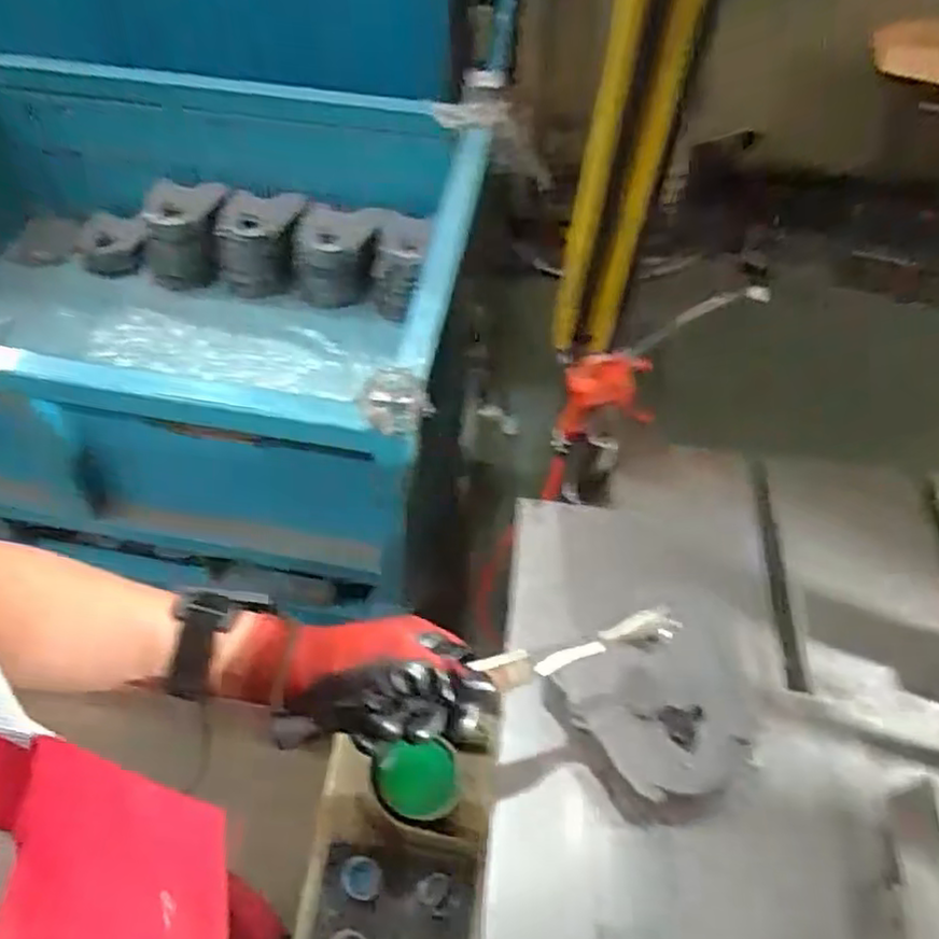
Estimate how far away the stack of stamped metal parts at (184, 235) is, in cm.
127.1
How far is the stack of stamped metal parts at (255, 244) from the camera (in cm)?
128.0
